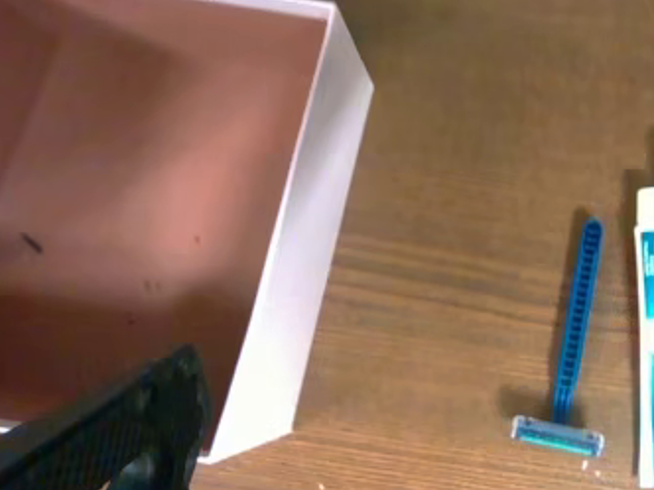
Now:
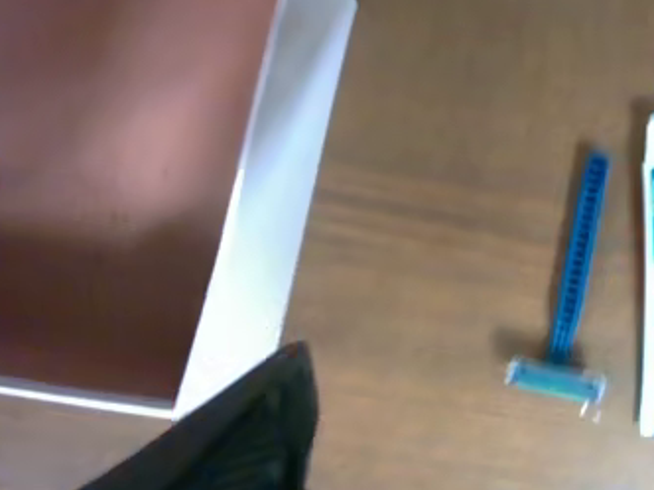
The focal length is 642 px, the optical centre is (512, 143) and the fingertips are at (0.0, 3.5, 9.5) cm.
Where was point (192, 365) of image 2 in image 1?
[223, 420]
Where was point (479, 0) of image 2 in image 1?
[483, 81]
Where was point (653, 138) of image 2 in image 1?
[642, 206]
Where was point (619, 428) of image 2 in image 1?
[620, 480]
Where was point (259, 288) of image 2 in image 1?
[284, 348]
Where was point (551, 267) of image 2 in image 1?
[552, 328]
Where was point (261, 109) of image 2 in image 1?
[292, 183]
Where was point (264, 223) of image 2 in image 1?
[291, 287]
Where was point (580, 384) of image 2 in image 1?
[581, 439]
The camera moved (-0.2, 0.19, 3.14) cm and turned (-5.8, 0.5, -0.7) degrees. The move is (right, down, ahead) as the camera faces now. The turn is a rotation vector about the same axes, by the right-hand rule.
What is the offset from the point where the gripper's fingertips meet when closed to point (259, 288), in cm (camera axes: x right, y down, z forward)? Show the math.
Match in image 1: (284, 348)
Lens distortion: small
Without the rotation = (284, 348) rotated by (5.8, -0.5, 0.7) degrees = (282, 276)
Parallax in x = 282 - 259 = 23 px
Pixels from centre = 282 - 512 = -230 px
Depth = (focal length × move right - pixels from centre × move ahead) / parallax = (642 × (-0.2) - (-230) × 3.14) / 23 = (-128.4 - (-722.2)) / 23 = 593.8 / 23 = 25.8 cm
Right of the camera ≈ -10.3 cm
Down from the camera ≈ 5.9 cm
From the fingertips = (right, down, depth) - fingertips = (-10.3, 5.9, 25.8) - (0.0, 3.5, 9.5) = (-10.3, 2.4, 16.3) cm
Is that point where the fingertips would close? no
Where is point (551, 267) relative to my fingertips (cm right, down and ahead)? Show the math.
Match in image 1: (552, 328)
Lens distortion: small
Without the rotation = (552, 328) rotated by (5.8, -0.5, 0.7) degrees = (544, 260)
Parallax in x = 544 - 551 = -7 px, too small to triangulate
Estimated depth ≈ 31.1 cm
Right of the camera = (x - centre x) × depth / focal length = (551 - 512) × 31.1 / 642 = 1.9 cm
Down from the camera = (y - centre y) × depth / focal length = (267 - 143) × 31.1 / 642 = 6.0 cm
From the fingertips = (right, down, depth) - fingertips = (1.9, 6.0, 31.1) - (0.0, 3.5, 9.5) = (1.9, 2.5, 21.6) cm
Is that point where the fingertips would close? no
